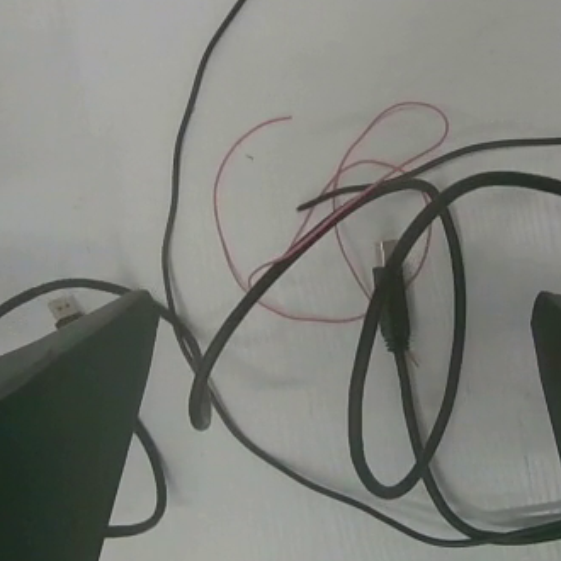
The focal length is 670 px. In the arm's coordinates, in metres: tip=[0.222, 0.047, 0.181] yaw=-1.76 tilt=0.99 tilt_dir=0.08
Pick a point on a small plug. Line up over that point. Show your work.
Small plug: pixel (395, 322)
Where the gripper would land: (480, 285)
Error right in the picture ≈ -0.039 m
Error up in the picture ≈ -0.018 m
Picture right, in the arm's axes = (cos(yaw), sin(yaw)) = (cos(-1.76), sin(-1.76)) = (-0.188, -0.982)
Picture up, in the arm's axes = (-sin(yaw), cos(yaw)) = (0.982, -0.188)
Move = error right * picture right + error up * picture up = -0.039 * (-0.188, -0.982) + (-0.018) * (0.982, -0.188) = (-0.010, 0.042) m
Goal = tip + move = (0.222, 0.047) + (-0.010, 0.042) = (0.212, 0.089) m
Length of the move = sqrt((-0.010)^2 + 0.042^2) = 0.043 m
Lined up before the move (within 0.02 m)? 0.043 >= 0.02, so no
